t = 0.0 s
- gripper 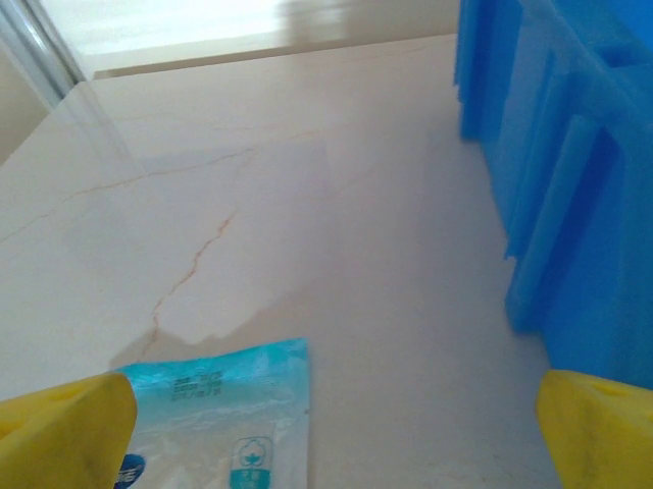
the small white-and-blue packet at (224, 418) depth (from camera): 15.5 centimetres.
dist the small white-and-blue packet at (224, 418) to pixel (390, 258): 10.4 centimetres.
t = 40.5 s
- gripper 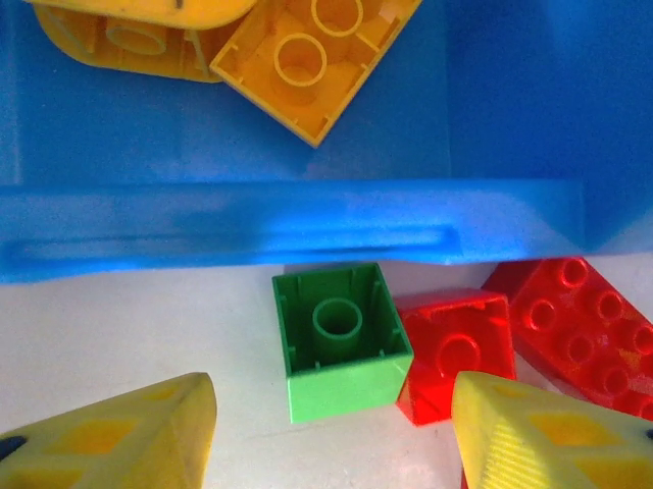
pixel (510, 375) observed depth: 11.1 centimetres.
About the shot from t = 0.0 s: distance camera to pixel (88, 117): 35.7 centimetres.
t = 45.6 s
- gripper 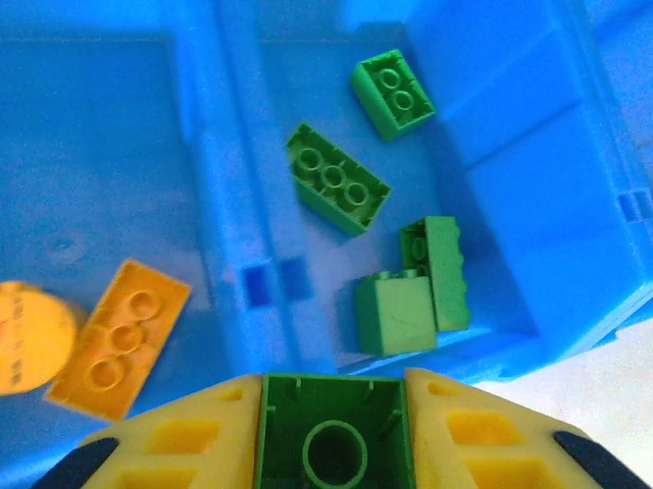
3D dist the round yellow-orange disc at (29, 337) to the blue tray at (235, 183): 11.1 centimetres.
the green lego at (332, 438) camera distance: 8.7 centimetres.
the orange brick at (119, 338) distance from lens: 17.2 centimetres.
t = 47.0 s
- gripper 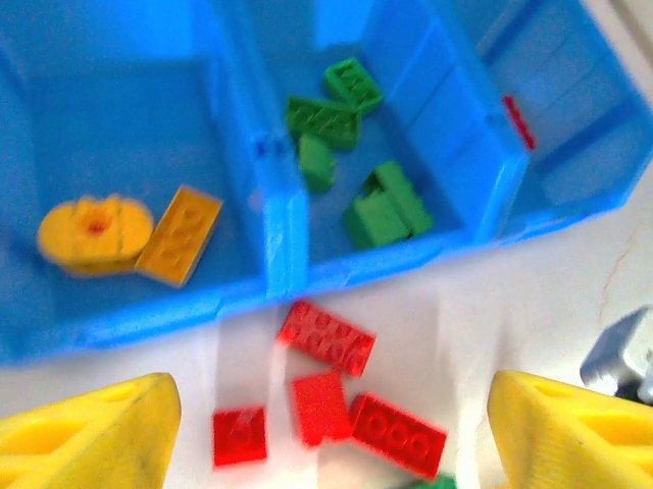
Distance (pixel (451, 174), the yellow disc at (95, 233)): 24.3 centimetres.
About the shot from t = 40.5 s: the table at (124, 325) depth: 11.5 centimetres.
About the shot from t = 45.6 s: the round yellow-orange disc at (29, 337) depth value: 15.2 centimetres.
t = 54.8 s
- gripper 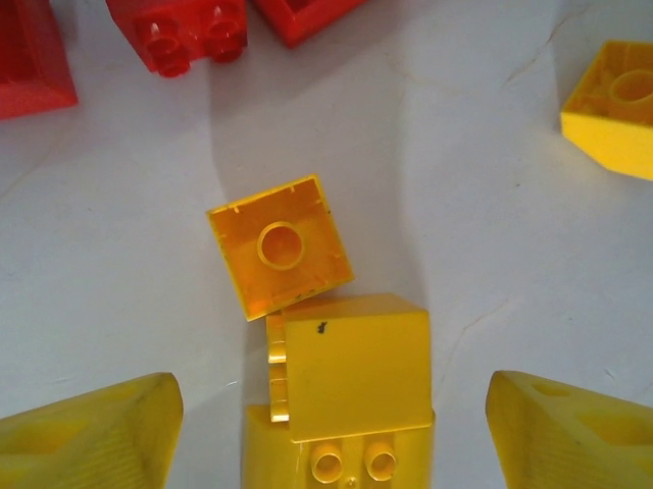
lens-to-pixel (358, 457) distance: 11.5 centimetres.
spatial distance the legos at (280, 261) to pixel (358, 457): 6.1 centimetres.
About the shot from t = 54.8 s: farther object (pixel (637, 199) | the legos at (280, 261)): Pixel (637, 199).
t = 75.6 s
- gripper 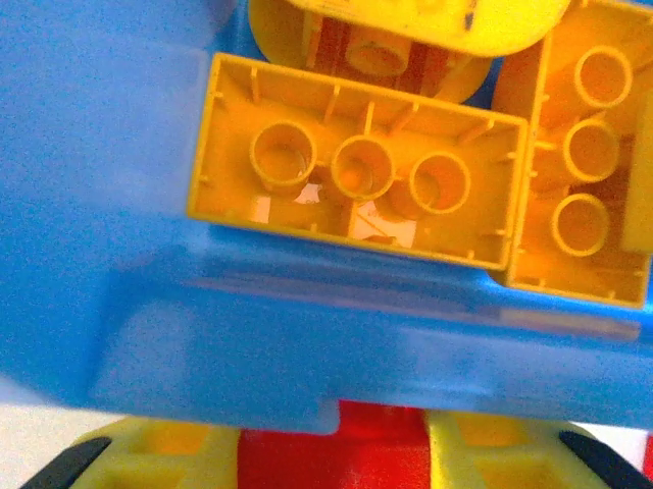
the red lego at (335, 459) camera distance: 6.8 centimetres.
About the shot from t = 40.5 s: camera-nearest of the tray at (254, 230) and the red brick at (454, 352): The tray.
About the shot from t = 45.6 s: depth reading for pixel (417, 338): 20.4 centimetres.
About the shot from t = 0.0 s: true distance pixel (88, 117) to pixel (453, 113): 31.3 centimetres.
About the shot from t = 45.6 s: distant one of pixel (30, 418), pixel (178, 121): Pixel (178, 121).
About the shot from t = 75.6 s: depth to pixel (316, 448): 6.9 centimetres.
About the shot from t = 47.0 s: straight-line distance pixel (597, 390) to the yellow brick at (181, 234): 24.1 centimetres.
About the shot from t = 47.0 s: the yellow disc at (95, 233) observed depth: 24.4 centimetres.
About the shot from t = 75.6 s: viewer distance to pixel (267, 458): 6.8 centimetres.
